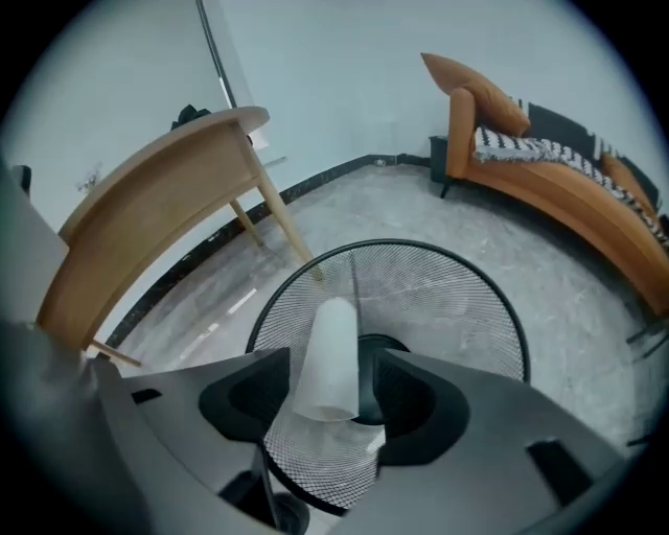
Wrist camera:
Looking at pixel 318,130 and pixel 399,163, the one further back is pixel 399,163.
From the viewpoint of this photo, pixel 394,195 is 79.9 cm away.
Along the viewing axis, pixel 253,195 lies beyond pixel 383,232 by 22.4 cm.
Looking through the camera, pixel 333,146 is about 100.2 cm away.
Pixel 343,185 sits 104.1 cm from the camera.
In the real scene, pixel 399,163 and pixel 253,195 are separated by 125.0 cm, point to point.
